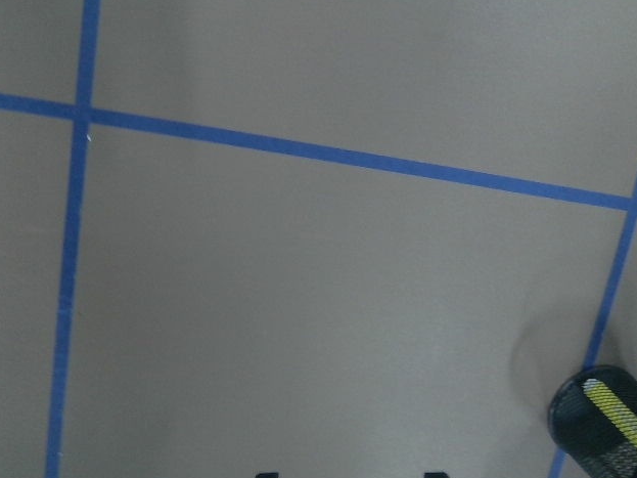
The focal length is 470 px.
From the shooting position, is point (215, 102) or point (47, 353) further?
point (47, 353)

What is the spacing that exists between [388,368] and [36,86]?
0.31 m

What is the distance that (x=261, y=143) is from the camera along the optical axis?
32.4 cm

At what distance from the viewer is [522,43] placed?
0.33m

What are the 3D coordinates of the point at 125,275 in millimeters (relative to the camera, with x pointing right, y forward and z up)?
(-136, 332, -26)

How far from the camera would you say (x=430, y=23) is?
320 mm

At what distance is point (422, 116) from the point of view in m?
0.33

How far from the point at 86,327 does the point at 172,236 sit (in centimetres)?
9.0

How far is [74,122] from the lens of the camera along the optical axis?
310 millimetres

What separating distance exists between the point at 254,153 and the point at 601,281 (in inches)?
11.15

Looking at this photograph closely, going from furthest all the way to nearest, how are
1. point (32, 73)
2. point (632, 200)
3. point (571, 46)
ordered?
point (632, 200) > point (571, 46) > point (32, 73)

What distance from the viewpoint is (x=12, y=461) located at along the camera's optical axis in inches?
13.79

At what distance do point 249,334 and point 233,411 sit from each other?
0.06 metres

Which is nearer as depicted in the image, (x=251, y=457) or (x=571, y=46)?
(x=571, y=46)

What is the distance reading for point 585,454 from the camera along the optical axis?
354 millimetres

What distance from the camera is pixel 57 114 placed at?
1.011ft

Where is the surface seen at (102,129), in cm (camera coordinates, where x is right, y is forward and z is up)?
(-14.2, 31.3, 7.2)

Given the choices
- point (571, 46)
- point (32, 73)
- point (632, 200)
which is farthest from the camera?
point (632, 200)

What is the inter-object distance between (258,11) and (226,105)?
63 mm

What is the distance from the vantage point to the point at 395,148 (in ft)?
1.09

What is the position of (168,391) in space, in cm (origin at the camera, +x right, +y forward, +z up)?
(-11.2, 35.2, -11.3)

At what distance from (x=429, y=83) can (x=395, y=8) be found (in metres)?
0.05

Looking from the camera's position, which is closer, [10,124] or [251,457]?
[10,124]
